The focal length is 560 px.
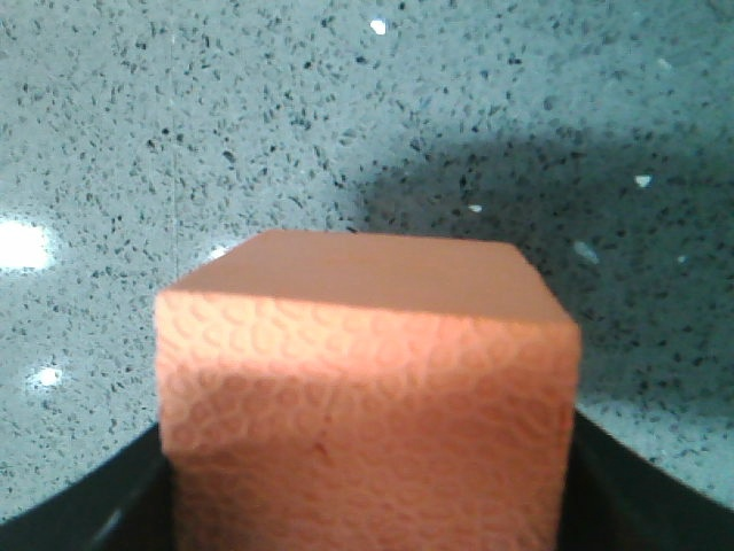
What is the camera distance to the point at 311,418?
0.082 m

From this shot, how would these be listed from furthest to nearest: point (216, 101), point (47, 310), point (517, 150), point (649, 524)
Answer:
point (47, 310)
point (216, 101)
point (517, 150)
point (649, 524)

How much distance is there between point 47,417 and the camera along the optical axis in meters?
0.211

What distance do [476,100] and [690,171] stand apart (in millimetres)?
55

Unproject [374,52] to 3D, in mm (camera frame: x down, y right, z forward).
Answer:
(-57, 3, 155)

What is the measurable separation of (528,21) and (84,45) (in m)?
0.134

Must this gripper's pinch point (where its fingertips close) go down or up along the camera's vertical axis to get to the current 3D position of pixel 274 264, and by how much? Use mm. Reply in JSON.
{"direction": "up", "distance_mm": 32}

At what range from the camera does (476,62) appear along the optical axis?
5.86 inches

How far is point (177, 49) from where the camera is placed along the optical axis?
0.171 metres

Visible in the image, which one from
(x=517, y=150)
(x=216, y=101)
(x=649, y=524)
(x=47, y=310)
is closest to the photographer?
(x=649, y=524)

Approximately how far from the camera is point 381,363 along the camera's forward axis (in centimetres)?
7.9

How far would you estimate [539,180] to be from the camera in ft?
0.491

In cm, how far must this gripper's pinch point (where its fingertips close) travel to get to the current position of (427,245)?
3.7

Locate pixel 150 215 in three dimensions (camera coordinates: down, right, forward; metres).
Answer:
(-0.015, -0.069, 0.183)

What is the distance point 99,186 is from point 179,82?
0.045 m

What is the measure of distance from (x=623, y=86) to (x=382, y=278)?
9.0cm

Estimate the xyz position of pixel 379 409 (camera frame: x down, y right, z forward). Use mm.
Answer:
(21, 2, 80)

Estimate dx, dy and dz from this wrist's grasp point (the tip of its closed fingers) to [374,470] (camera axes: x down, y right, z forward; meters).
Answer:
(-0.002, -0.001, -0.034)

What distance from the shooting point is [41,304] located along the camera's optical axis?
202 mm

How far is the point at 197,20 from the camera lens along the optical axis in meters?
0.167

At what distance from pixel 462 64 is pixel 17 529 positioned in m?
0.135

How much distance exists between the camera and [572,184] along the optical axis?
0.148 metres

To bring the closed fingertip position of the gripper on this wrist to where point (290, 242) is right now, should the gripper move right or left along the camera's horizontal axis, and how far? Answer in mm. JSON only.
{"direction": "left", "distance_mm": 18}

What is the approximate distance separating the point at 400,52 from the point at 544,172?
50 mm

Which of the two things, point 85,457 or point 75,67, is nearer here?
point 75,67

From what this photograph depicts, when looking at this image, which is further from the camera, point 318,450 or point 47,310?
point 47,310
